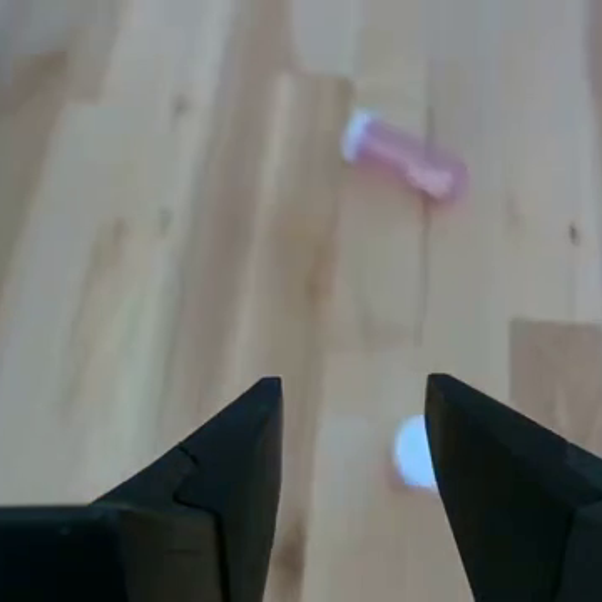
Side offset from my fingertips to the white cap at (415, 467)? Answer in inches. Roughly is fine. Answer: right by 1 inch
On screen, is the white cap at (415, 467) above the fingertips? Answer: no
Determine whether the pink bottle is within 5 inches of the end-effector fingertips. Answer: no
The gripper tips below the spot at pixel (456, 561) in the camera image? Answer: no
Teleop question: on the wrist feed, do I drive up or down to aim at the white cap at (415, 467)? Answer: down
